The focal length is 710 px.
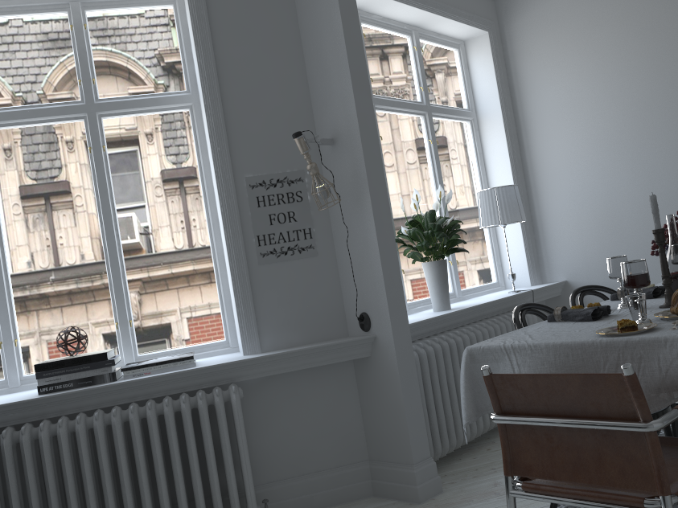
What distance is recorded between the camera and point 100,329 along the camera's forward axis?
151 inches

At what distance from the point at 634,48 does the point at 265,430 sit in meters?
3.92

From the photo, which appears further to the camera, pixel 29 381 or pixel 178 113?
pixel 178 113

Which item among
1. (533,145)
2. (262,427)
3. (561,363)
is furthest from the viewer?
(533,145)

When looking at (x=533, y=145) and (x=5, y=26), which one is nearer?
(x=5, y=26)

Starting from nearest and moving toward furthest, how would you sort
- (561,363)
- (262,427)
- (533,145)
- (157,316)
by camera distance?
(561,363), (262,427), (157,316), (533,145)

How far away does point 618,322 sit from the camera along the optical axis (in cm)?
223

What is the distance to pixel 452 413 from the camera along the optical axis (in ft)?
13.3

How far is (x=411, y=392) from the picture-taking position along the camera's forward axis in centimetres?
355

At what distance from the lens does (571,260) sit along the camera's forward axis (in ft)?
18.2

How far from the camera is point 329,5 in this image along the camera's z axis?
11.8ft

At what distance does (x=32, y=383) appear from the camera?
3.72 m

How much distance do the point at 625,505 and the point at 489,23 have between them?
454 cm

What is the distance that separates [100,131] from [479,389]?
8.31 feet

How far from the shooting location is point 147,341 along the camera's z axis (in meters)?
3.88

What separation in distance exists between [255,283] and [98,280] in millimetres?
875

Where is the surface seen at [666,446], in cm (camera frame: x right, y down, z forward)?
(100, 59, 216)

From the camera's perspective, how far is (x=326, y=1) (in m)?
3.62

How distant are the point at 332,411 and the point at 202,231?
3.98ft

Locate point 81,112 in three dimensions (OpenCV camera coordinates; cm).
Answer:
(-137, -76, 385)

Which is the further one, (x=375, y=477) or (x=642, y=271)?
(x=375, y=477)

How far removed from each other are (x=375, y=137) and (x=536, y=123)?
2.48 metres

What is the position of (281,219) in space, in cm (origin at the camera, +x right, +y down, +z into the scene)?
(-30, -18, 371)
